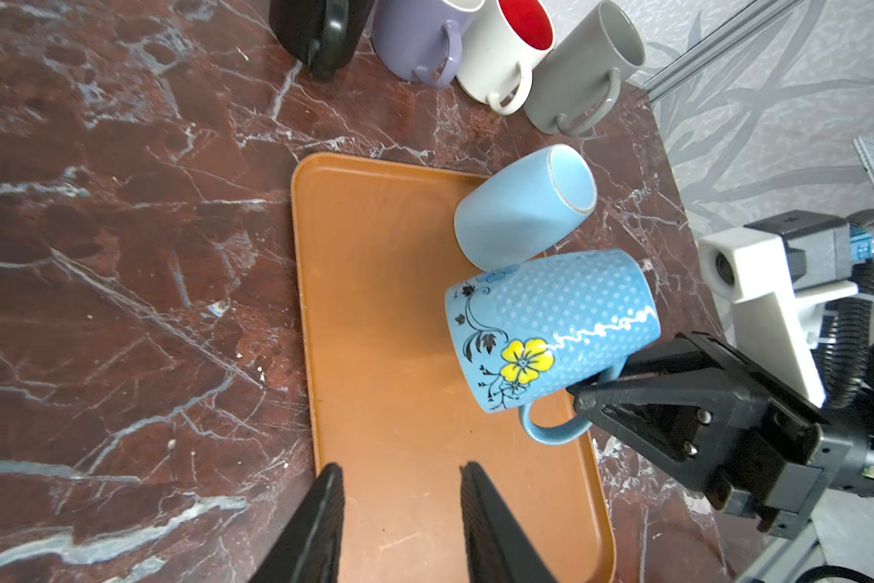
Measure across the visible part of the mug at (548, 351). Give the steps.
Actual size ≈ 10.7 cm
Endpoints: (464, 376), (657, 319)
Apparent size = √((657 - 464)² + (376 - 319)²) = 201 px
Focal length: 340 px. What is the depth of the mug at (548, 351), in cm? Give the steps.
Depth = focal length × actual size / apparent size = 340 × 10.7 / 201 = 18.1 cm
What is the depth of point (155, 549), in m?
0.187
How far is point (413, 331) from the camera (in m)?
0.290
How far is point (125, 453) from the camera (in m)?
0.191
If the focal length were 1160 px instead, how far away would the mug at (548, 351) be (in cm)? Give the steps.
Depth = focal length × actual size / apparent size = 1160 × 10.7 / 201 = 61.8 cm
